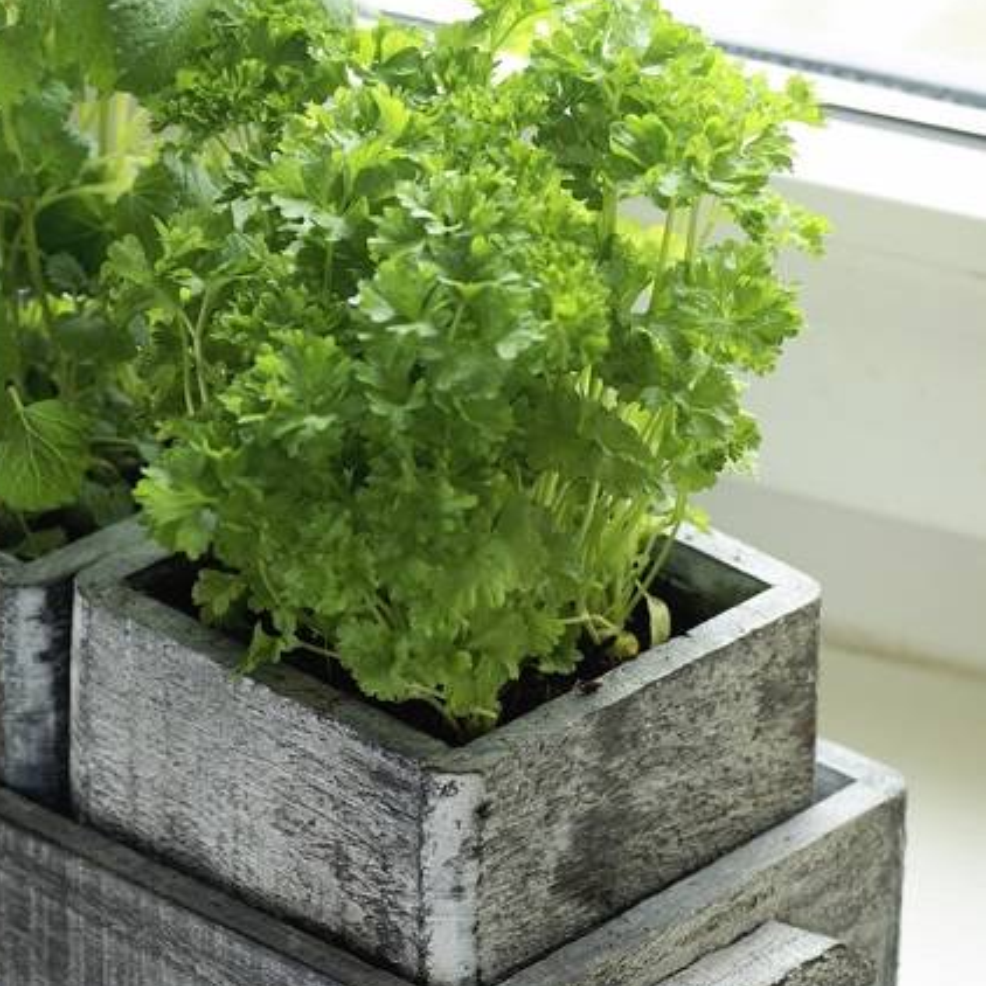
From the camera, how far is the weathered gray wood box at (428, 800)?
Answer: 85.0 centimeters
